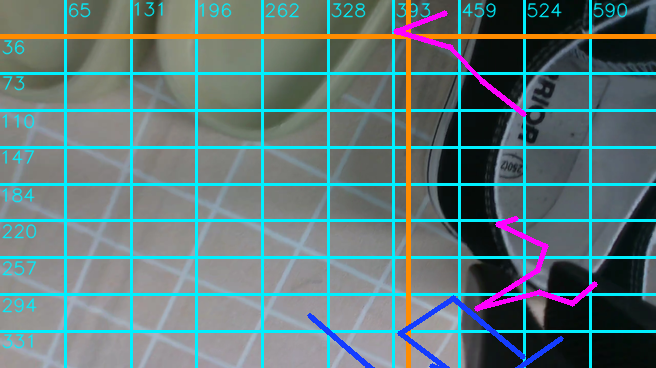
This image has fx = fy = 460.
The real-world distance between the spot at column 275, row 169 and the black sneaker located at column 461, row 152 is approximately 9.3 centimetres.
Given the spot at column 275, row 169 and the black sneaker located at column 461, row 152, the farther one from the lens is the spot at column 275, row 169.
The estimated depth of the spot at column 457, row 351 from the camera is 25.9 centimetres.
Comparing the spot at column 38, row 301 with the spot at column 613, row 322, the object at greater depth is the spot at column 38, row 301.
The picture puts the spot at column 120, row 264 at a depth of 24.6 centimetres.
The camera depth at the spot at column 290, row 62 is 20.6 centimetres.
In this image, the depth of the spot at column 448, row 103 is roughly 21.8 centimetres.
